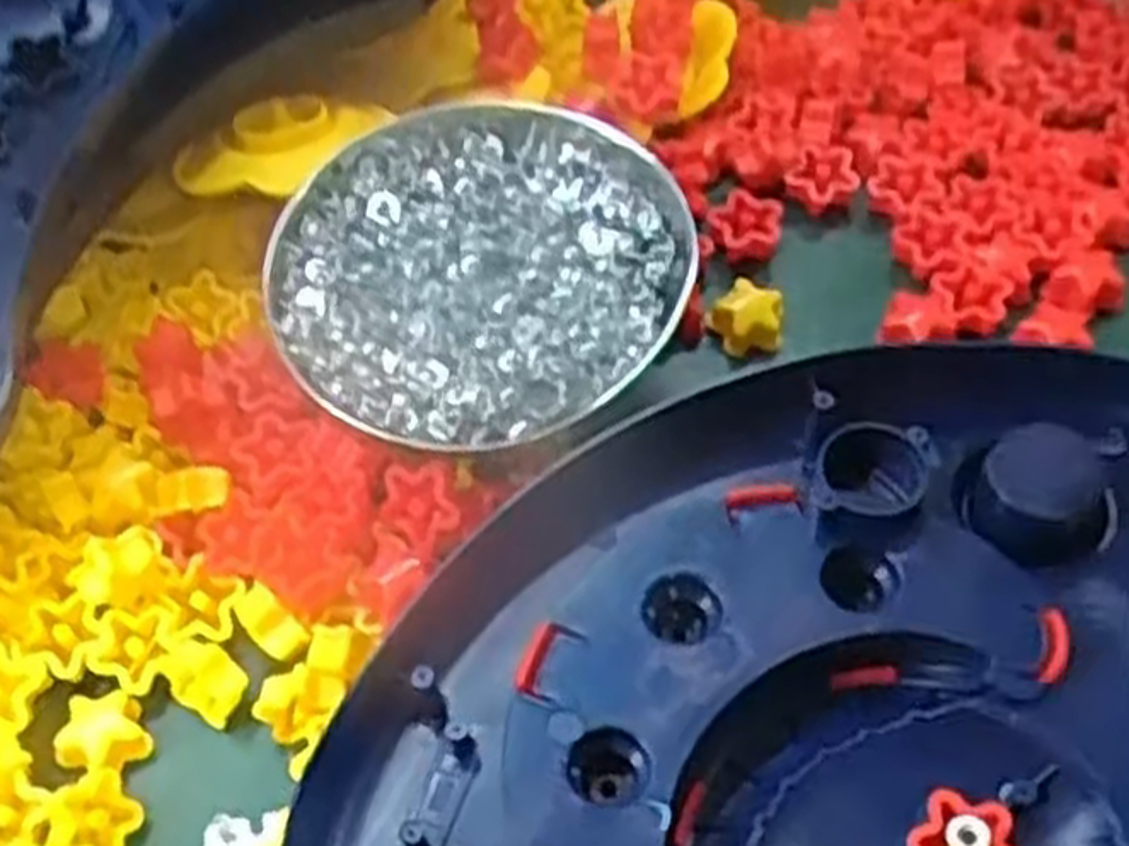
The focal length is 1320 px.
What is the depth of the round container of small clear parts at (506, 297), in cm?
42.3
